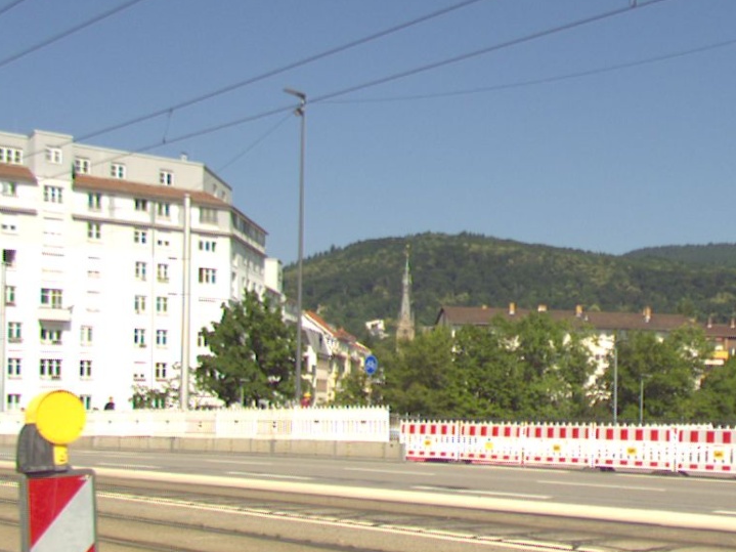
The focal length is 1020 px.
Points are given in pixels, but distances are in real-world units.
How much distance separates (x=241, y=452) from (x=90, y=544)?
2407cm

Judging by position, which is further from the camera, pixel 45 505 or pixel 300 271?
pixel 300 271

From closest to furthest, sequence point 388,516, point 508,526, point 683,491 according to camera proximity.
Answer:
point 508,526
point 388,516
point 683,491

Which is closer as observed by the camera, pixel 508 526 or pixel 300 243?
pixel 508 526

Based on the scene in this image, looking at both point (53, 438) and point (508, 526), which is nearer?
point (508, 526)

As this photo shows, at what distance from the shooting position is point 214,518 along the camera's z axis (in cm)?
1116

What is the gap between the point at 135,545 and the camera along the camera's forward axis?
929 cm

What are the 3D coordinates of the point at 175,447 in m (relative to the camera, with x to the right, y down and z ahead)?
(-6.55, 5.82, 36.07)

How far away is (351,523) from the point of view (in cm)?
1050

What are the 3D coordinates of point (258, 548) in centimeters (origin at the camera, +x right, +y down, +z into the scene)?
(-94, 229, 885)

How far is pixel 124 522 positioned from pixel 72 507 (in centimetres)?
186

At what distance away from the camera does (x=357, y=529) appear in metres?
9.93

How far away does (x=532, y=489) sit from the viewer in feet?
59.7

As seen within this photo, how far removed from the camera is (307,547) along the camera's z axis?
8.97 meters

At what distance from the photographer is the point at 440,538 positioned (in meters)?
9.11

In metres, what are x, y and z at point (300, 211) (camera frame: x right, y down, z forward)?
(-2.26, -2.13, 37.13)

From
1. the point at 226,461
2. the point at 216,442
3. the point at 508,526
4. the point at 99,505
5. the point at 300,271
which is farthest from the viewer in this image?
the point at 300,271

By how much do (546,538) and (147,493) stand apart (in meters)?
7.85

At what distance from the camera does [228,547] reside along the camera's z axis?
907cm

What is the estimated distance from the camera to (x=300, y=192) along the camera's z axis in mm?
37163

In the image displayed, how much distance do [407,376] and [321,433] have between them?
4971 centimetres

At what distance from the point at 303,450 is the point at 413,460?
4514 mm

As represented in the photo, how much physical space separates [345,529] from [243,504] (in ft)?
11.7
